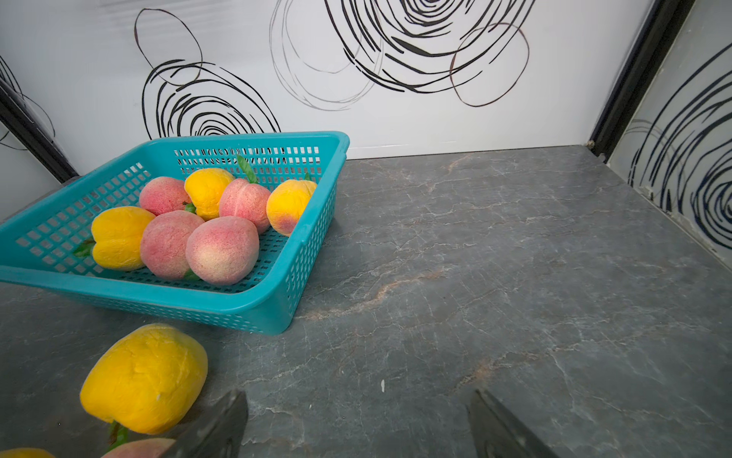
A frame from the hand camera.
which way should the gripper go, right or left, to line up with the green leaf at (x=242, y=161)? Left
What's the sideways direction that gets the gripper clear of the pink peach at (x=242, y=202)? Right
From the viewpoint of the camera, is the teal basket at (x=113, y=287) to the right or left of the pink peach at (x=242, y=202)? Left
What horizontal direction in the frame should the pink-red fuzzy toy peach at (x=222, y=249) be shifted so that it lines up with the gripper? Right
